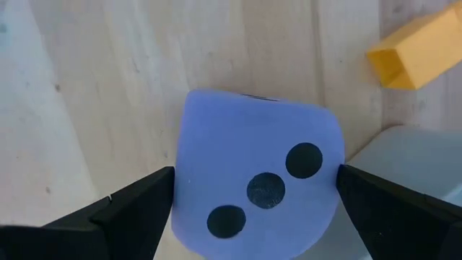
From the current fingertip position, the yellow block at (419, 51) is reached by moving 10.1 cm to the right, 5.4 cm up and 5.0 cm forward.
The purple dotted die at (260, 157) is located 1.1 cm from the end effector's fingertips.
